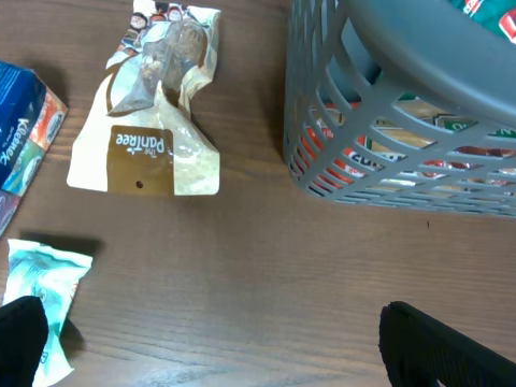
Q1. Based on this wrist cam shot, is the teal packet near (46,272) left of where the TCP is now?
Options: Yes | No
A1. Yes

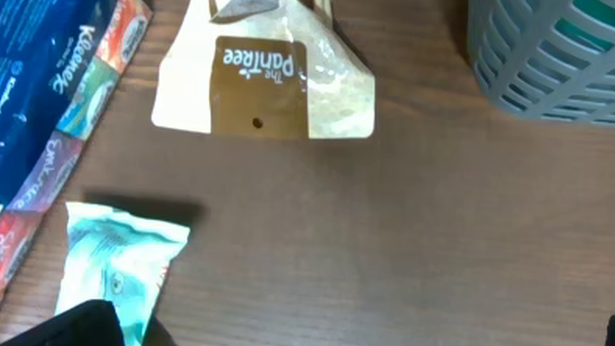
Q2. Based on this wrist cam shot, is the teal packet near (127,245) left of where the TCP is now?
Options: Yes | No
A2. Yes

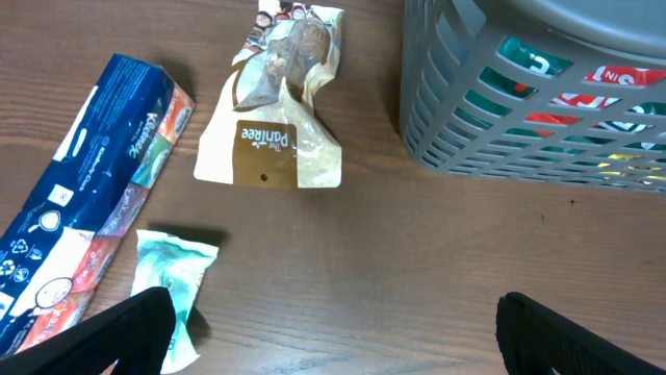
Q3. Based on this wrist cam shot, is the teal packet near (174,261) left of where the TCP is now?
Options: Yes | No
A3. Yes

